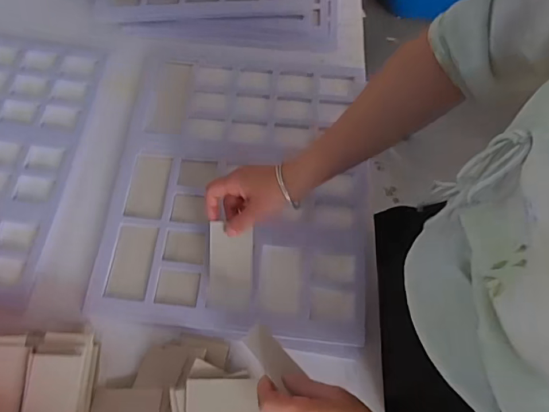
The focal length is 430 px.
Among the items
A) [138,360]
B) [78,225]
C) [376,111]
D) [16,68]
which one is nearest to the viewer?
[376,111]

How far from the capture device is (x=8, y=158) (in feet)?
1.999

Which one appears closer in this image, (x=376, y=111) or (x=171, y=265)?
(x=376, y=111)

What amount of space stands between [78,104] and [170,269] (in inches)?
12.29

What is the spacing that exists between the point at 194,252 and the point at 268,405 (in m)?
0.228

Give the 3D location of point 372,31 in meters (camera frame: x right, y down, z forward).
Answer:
(0.383, -0.688, 1.732)

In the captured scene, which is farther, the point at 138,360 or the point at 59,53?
the point at 59,53

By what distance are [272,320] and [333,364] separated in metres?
0.088

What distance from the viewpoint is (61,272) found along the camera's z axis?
0.554 m

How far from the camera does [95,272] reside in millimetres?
552

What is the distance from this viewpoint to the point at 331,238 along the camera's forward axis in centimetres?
58.5

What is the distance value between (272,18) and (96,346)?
0.560 m

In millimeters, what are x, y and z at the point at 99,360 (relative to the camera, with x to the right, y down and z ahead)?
(-213, 187, 510)

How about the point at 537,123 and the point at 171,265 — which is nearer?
the point at 537,123

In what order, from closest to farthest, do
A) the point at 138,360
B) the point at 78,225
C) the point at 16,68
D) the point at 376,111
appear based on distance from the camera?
the point at 376,111
the point at 138,360
the point at 78,225
the point at 16,68

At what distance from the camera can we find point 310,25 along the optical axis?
72.4cm

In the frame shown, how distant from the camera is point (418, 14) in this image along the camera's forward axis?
167.5cm

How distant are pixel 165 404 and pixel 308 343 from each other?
18.1cm

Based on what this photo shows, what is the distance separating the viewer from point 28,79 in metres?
0.660

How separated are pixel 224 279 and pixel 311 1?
502mm

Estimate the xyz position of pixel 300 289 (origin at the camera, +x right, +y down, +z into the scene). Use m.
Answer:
(0.033, 0.107, 0.558)

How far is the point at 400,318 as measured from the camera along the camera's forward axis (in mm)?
547

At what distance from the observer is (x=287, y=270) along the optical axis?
564mm
